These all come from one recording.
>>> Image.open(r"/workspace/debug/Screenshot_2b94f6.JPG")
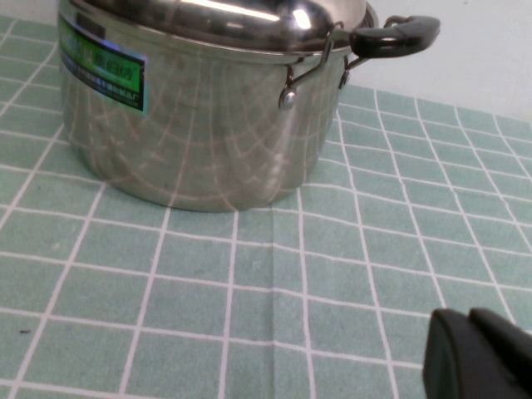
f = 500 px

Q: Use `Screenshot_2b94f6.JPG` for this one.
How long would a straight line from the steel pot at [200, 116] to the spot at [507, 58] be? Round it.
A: About 42 centimetres.
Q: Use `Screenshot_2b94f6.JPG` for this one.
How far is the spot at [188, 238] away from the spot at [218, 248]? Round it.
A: 2 centimetres
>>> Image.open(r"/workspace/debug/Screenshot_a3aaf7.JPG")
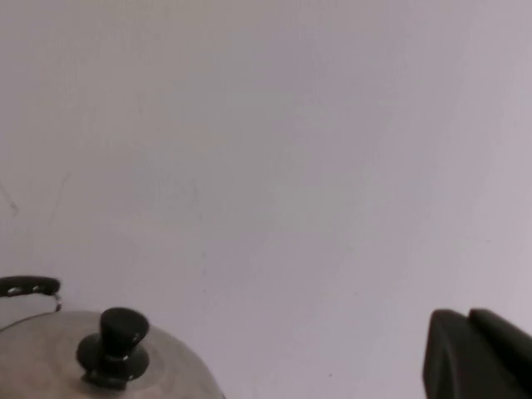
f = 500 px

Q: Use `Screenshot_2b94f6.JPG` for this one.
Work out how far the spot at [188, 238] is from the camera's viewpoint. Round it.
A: It's roughly 34 centimetres from the lens.
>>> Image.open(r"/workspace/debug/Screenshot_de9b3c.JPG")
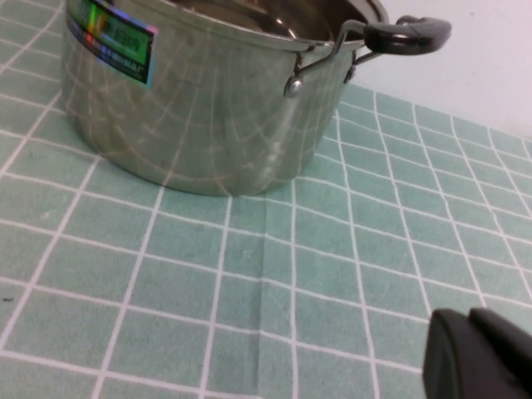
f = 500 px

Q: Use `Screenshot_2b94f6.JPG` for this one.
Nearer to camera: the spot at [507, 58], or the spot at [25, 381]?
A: The spot at [25, 381] sits closer.
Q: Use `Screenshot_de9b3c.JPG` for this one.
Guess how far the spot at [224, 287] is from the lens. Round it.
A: The depth is 31 centimetres.
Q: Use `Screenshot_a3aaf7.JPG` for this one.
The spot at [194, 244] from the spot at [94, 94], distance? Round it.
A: Just about 18 centimetres.
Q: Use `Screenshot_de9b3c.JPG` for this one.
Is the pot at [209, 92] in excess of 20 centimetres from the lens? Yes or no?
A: Yes.
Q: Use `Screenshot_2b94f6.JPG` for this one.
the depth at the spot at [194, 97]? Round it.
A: It's roughly 30 centimetres from the lens.
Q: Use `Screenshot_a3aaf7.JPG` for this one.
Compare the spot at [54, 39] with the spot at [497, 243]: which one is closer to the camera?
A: The spot at [54, 39].
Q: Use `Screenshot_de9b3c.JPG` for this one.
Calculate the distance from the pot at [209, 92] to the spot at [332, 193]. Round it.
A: Looks like 15 centimetres.
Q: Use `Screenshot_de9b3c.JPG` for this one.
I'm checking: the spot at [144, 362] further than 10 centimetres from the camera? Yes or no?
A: Yes.
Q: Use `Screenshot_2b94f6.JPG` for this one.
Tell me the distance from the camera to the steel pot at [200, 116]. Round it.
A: It's 31 centimetres away.
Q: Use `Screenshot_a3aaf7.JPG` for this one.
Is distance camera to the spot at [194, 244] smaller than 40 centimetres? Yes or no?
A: No.
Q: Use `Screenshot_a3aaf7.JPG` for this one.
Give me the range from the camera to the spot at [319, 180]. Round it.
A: Approximately 53 centimetres.
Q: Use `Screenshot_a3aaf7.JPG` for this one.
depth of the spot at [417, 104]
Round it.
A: Looks like 49 centimetres.
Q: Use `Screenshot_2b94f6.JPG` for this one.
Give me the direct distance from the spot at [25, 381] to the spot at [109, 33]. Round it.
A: They're about 19 centimetres apart.
